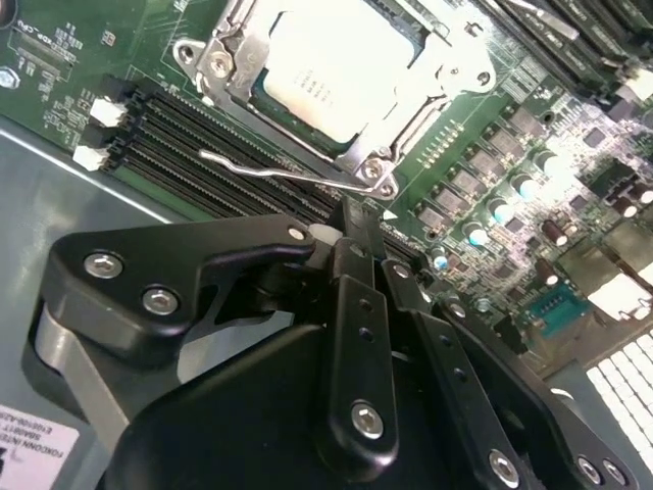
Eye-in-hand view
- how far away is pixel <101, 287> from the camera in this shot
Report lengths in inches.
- roughly 2.6 in
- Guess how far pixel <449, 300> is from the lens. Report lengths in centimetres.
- roughly 12.1 cm
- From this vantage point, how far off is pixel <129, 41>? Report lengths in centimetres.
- roughly 14.6 cm
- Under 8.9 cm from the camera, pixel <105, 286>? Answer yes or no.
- yes
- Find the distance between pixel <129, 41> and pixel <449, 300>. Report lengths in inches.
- roughly 5.7 in
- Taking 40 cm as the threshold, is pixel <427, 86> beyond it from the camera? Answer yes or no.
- no
